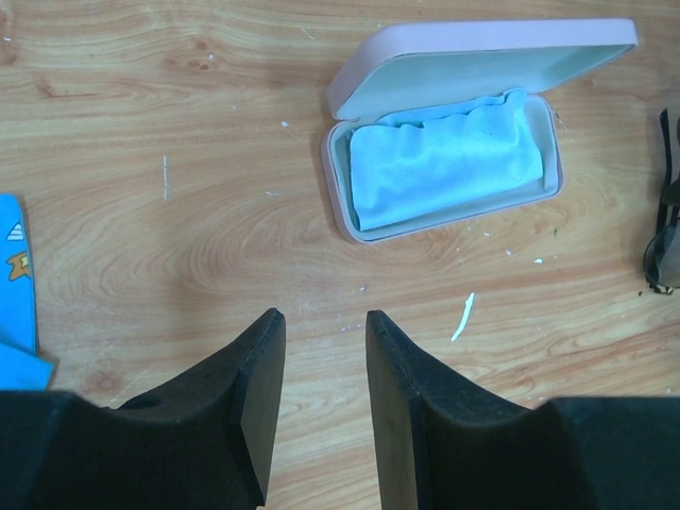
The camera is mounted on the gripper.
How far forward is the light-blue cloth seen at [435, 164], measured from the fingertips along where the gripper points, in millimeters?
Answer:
142 millimeters
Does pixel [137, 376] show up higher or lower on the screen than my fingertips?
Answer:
lower
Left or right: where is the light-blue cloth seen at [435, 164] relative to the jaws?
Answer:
right
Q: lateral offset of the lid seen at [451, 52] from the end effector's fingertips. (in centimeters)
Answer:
right by 5.2 centimeters
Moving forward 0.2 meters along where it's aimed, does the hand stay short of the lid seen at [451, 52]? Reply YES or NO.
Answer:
NO
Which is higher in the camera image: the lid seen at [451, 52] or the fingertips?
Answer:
the lid seen at [451, 52]
